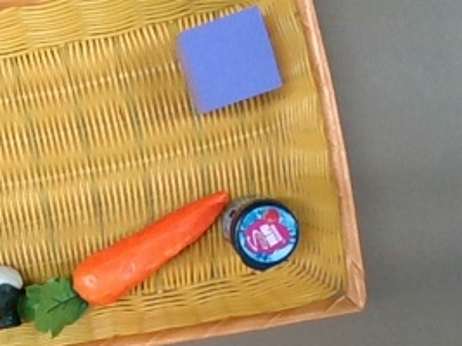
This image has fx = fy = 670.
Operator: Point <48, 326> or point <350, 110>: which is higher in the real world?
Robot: Point <48, 326> is higher.
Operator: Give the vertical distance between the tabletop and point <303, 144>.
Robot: Its height is 3.5 cm.
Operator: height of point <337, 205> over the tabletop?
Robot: It's 6.3 cm up.
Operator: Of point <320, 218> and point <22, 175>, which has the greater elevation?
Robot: Point <320, 218> is higher.
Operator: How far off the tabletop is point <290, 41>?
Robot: It's 4.2 cm up.
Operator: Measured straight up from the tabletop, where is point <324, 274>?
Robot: It's 3.9 cm up.
